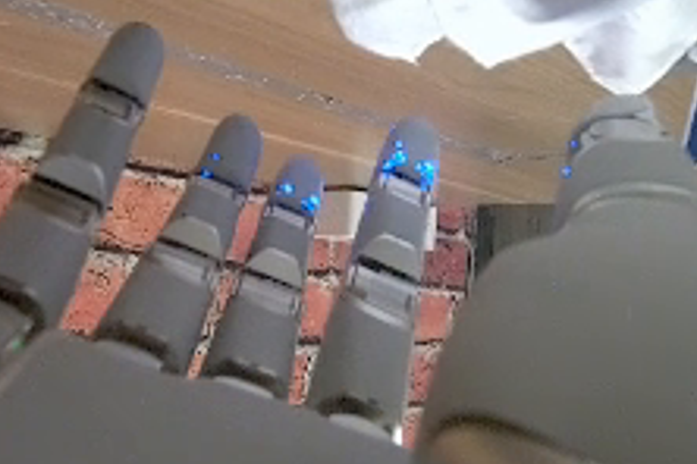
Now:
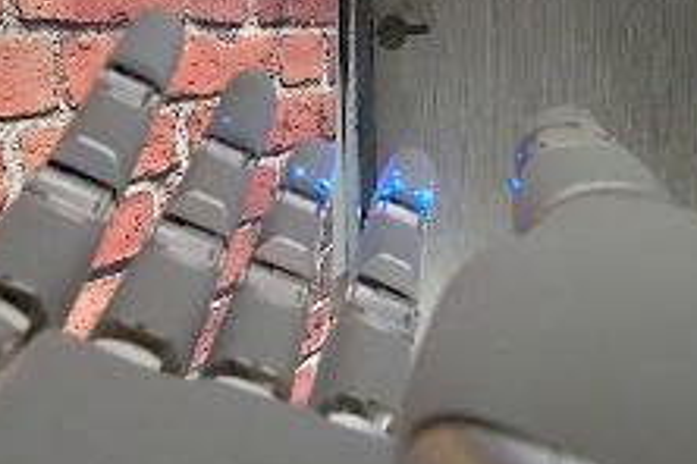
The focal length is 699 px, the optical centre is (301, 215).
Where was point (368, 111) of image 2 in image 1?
hidden
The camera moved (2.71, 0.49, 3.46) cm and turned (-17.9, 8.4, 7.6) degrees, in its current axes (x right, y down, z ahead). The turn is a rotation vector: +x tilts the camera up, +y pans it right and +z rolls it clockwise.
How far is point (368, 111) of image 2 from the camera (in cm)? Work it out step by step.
Same point in image 1: hidden, so can't triangulate
Estimated depth ≈ 200.8 cm
